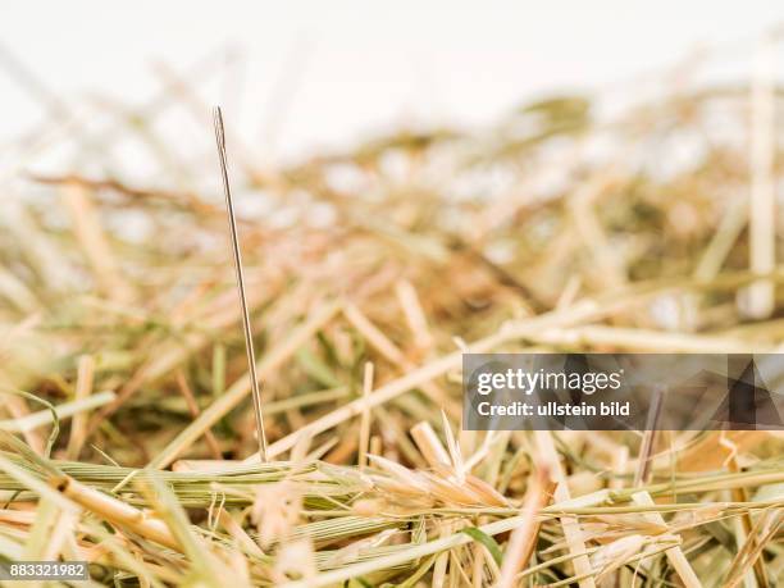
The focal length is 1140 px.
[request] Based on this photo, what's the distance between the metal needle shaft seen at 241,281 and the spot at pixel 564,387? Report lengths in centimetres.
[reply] approximately 4.3 centimetres
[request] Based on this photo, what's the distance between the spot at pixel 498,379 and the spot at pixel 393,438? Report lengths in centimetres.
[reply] approximately 2.1 centimetres
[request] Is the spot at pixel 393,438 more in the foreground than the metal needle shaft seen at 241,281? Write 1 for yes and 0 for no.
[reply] 0
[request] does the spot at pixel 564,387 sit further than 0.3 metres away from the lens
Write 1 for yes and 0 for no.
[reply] 0
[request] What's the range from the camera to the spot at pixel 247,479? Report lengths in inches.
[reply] approximately 4.7 inches
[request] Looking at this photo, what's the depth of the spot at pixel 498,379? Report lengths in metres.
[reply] approximately 0.144 metres
